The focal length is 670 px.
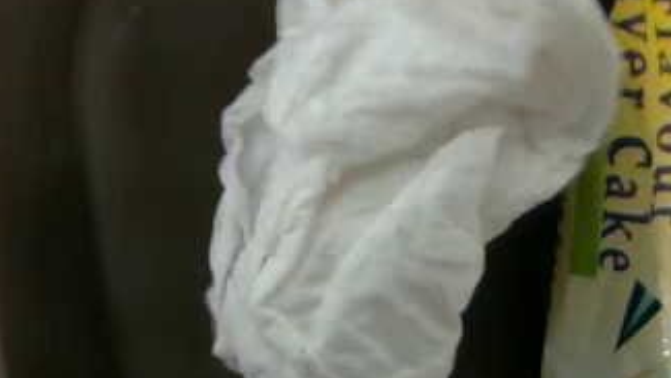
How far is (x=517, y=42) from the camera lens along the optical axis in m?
0.070

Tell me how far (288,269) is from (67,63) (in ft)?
0.179

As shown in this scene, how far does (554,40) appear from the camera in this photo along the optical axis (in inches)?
2.77

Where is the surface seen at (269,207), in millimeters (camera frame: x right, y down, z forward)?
(-8, 2, 77)

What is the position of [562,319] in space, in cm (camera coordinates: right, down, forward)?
(2.8, 1.6, 8.4)

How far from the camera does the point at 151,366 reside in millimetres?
106

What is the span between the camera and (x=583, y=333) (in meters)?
0.083

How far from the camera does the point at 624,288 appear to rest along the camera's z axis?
82 mm

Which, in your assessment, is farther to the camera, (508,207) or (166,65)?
(166,65)

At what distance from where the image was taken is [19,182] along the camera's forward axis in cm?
9.9

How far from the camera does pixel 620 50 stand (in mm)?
78

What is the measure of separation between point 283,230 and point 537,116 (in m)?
0.030

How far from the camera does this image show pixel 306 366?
0.233ft

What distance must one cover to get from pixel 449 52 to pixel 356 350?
0.033m

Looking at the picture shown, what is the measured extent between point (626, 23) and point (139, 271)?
77mm

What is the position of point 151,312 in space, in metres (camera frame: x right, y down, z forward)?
(-0.029, 0.020, 0.106)

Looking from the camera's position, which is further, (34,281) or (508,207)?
(34,281)

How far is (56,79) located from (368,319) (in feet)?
0.209

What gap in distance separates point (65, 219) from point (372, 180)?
54 millimetres

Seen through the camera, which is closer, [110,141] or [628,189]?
[628,189]

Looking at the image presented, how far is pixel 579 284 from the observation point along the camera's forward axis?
0.273ft
